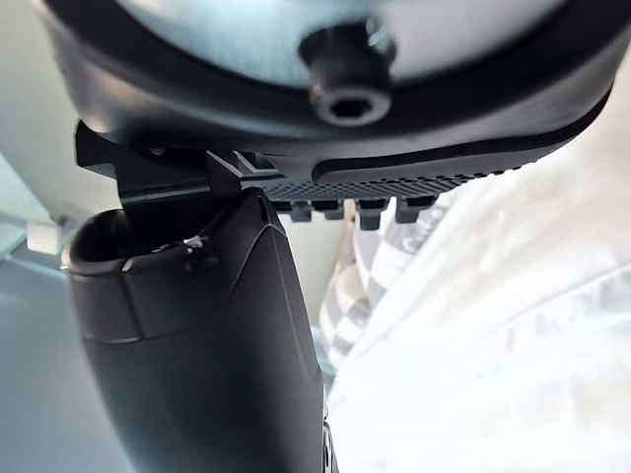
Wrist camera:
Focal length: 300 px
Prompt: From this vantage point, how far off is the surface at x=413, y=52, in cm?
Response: 4.7

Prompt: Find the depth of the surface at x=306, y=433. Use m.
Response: 0.077

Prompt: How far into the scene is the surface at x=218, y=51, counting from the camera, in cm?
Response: 4.6

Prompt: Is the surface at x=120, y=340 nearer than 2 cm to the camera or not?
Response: no

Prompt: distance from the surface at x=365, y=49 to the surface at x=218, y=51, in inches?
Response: 0.9

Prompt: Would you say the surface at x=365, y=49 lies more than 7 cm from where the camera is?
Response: no

